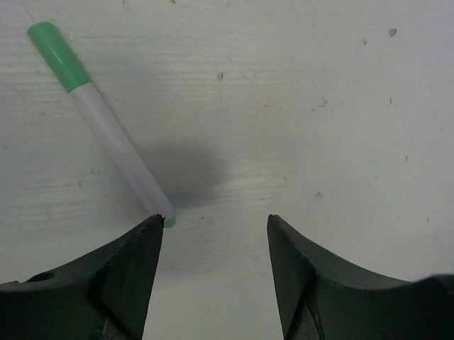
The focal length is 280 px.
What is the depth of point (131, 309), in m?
0.098
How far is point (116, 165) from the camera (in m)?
0.158
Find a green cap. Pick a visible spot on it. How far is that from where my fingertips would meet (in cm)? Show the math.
Where the fingertips would meet: at (216, 218), depth ≈ 14.8 cm
Green cap: at (60, 58), depth ≈ 13.2 cm
Ahead = object depth − fingertip depth = 13.2 − 14.8 = -1.6 cm
Right of the fingertips ≈ -7.4 cm
Down from the fingertips ≈ -7.9 cm
Distance = √(ahead² + right² + down²) = √((-1.6)² + (-7.4)² + (-7.9)²) = 10.9 cm
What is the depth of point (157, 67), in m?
0.150
